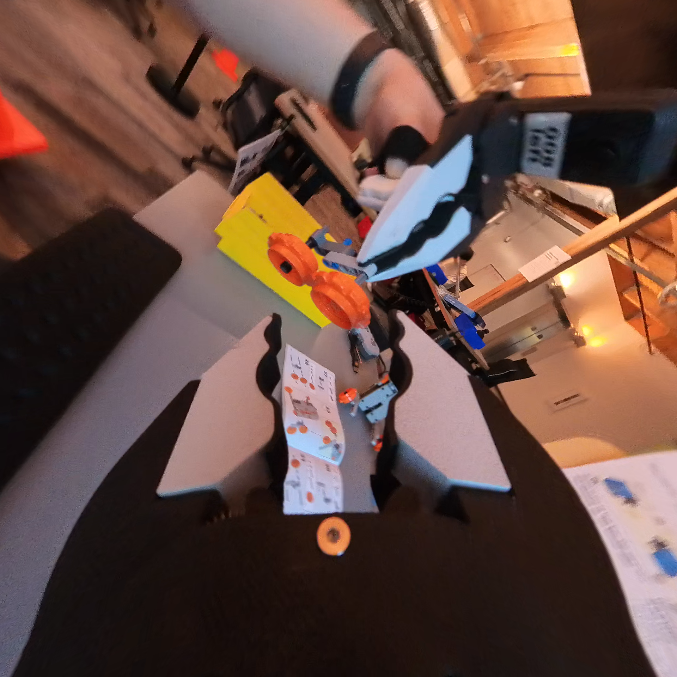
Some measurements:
Relative to the camera, the dark mat near [73, 311] sits at a depth of 26cm.
Comparing how far the grey partial build near [377, 401] and the open instruction booklet near [311, 403] are from the camera, the farther is the grey partial build.
The distance from the camera to point [89, 264] comes out to 29cm.
Along the camera's viewing axis, point [396, 78] is 21cm out.
Seen from the camera, point [152, 35] lies at a depth of 257cm.
The camera sees point [424, 160] at a depth of 16cm.
In the comparison between point [523, 488] and point [480, 642], the closer to the camera is point [480, 642].
